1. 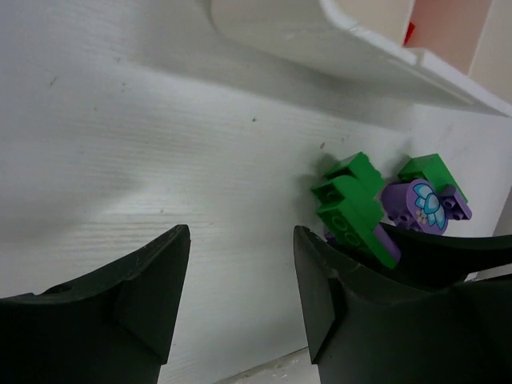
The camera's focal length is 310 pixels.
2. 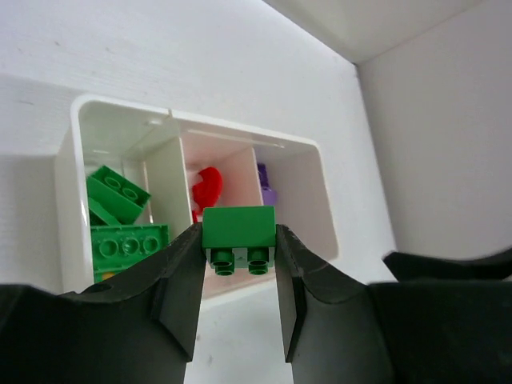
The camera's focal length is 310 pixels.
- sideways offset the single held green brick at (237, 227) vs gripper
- 0.3 cm to the left or so.
